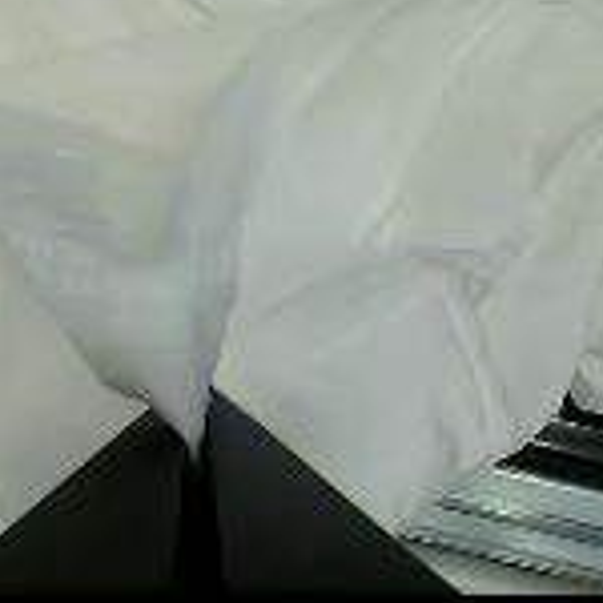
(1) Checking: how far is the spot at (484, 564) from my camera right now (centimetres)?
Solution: Approximately 37.0 centimetres.
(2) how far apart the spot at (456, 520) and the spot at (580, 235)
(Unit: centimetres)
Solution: Approximately 12.8 centimetres.
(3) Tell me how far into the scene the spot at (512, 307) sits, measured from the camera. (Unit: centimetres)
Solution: Approximately 29.2 centimetres.
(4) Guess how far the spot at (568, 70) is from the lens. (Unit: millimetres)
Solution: Approximately 303 millimetres.
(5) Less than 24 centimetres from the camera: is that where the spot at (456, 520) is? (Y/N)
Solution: N.
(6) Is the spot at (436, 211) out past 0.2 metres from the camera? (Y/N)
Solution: Y.
